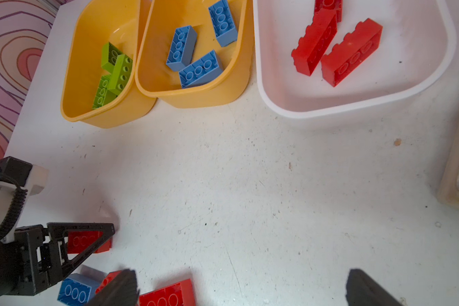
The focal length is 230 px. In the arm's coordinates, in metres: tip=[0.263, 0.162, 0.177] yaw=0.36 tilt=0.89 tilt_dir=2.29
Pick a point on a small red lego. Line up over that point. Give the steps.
Small red lego: at (309, 52)
Going straight down, the gripper lands at: (300, 255)
Gap right in the picture ≈ 0.036 m
Gap up in the picture ≈ 0.200 m
Picture right, in the arm's axes = (cos(yaw), sin(yaw)) = (cos(0.36), sin(0.36)) = (0.936, 0.352)
Picture up, in the arm's axes = (-sin(yaw), cos(yaw)) = (-0.352, 0.936)
Move = gap right * picture right + gap up * picture up = 0.036 * (0.936, 0.352) + 0.200 * (-0.352, 0.936) = (-0.037, 0.200) m
Target = tip + move = (0.263, 0.162) + (-0.037, 0.200) = (0.226, 0.362) m
Distance to move = sqrt((-0.037)^2 + 0.200^2) = 0.203 m
Already lined up (within 0.02 m)? 0.203 >= 0.02, so no
